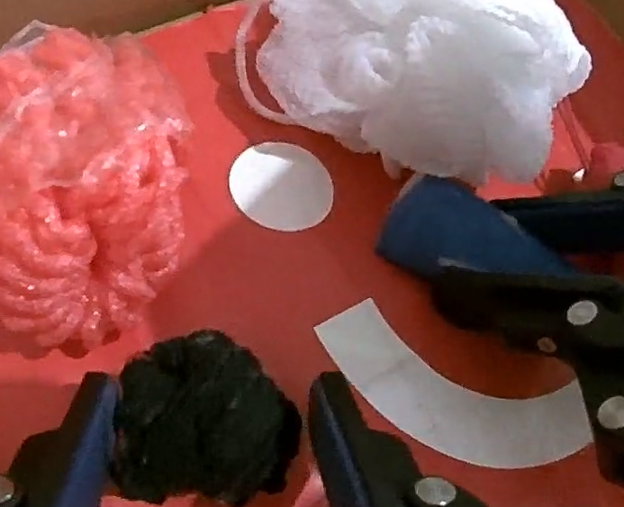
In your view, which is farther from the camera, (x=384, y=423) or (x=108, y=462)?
(x=384, y=423)

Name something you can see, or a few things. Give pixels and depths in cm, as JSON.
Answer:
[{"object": "black fuzzy scrunchie", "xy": [198, 428], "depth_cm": 10.3}, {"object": "bagged coral scrunchie", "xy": [81, 188], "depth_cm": 9.7}]

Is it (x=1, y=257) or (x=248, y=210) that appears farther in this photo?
(x=248, y=210)

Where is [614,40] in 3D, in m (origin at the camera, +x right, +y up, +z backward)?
(0.129, 0.085, -0.192)

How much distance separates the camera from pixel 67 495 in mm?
75

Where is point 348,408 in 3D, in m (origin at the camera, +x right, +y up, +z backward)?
(0.008, -0.030, -0.104)

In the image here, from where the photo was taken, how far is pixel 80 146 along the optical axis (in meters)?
0.100

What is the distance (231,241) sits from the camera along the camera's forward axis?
6.05 inches

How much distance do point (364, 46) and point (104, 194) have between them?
0.264ft

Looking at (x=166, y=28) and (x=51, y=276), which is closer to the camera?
(x=51, y=276)

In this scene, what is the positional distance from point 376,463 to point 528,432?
3.17 inches

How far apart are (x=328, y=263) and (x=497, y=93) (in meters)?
0.067

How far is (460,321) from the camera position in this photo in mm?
152

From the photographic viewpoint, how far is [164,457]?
10.3cm

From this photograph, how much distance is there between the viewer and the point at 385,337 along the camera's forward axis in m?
0.150

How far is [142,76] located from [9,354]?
81mm

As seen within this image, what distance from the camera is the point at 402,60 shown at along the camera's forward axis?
0.451 feet

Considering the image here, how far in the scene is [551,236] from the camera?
148mm
